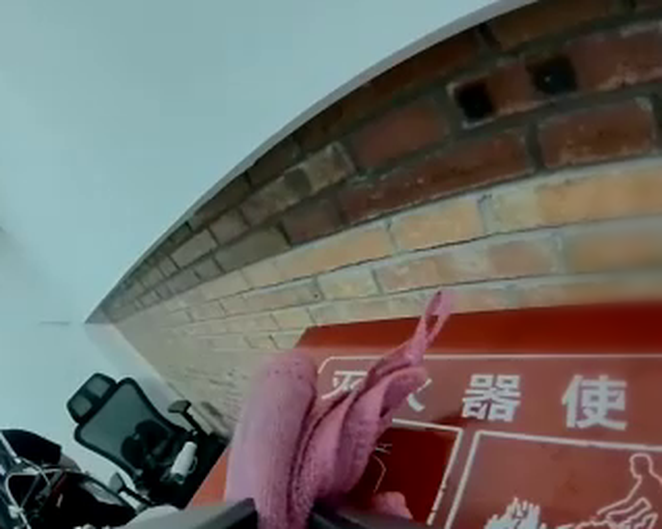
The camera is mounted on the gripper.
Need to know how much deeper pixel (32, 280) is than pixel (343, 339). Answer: roughly 131.1 cm
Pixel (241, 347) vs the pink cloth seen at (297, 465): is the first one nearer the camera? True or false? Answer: false
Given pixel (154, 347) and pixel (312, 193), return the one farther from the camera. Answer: pixel (154, 347)
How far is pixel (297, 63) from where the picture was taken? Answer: roughly 21.3 cm
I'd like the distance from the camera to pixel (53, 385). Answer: roughly 143.4 cm
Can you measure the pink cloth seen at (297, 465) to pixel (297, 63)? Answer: roughly 24.2 cm
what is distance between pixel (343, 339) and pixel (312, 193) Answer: roughly 29.2 cm
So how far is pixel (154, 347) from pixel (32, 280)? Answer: roughly 102.1 cm
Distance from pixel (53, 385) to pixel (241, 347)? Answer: roughly 165.5 cm
